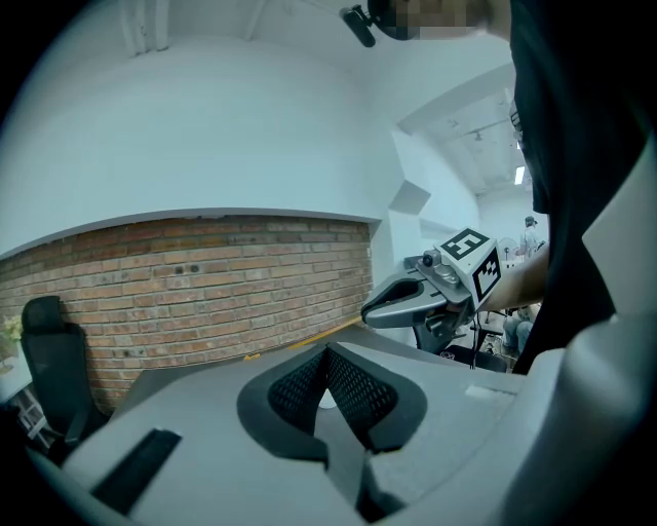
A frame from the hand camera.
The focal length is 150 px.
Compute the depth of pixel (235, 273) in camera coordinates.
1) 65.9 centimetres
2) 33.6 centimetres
1
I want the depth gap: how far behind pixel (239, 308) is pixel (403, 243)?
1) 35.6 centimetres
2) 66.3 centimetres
1
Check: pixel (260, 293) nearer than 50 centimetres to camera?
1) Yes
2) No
2
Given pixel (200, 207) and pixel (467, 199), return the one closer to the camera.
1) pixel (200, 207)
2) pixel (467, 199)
1
